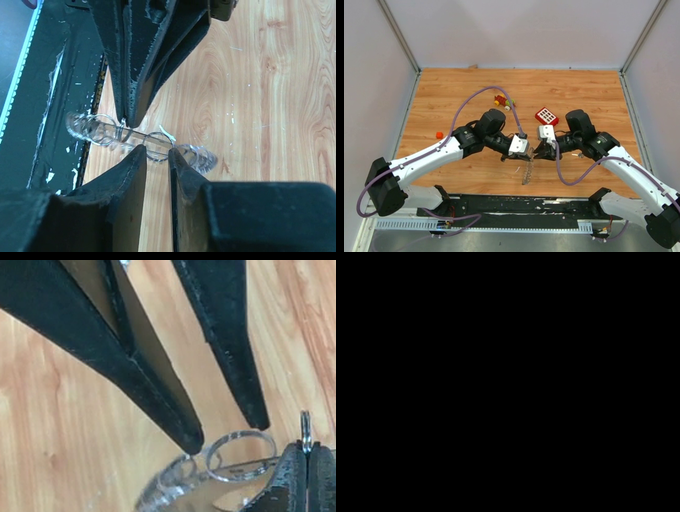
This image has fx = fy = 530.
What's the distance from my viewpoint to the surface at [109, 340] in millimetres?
124 mm

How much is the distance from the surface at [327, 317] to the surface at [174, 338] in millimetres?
111 mm

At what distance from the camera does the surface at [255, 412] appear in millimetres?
150 mm

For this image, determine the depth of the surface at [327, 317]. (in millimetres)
356 mm

